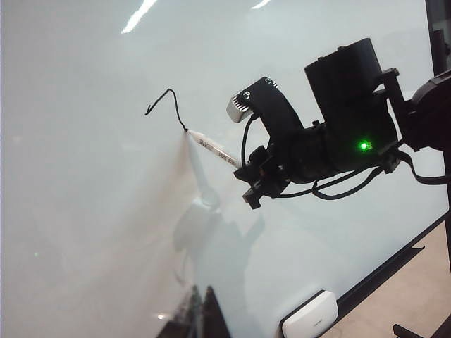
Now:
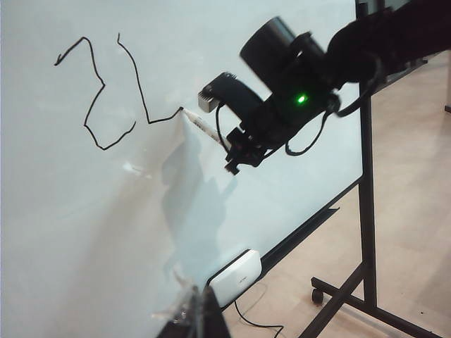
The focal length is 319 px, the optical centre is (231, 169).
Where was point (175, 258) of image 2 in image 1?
[247, 295]
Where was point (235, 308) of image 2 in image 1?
out of view
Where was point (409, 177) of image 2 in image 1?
out of view
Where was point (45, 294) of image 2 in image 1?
[130, 324]
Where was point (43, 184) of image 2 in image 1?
[133, 220]
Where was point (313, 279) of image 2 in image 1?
[395, 326]
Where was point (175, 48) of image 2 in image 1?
hidden
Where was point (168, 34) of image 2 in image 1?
[240, 81]
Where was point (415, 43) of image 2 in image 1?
moved
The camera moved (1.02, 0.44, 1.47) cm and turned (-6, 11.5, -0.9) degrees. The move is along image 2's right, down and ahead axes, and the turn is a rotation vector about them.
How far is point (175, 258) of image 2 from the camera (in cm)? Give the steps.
In image 1: (247, 295)
Lens distortion: small
Corrected for the turn = (247, 295) rotated by (6, -11.5, 0.9) degrees = (181, 259)
Shift in x = 181 - 175 = 6 px, too small to triangulate
Depth ≈ 55.7 cm
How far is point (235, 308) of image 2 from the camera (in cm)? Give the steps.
In image 1: out of view, so can't triangulate
Depth ≈ 146.4 cm
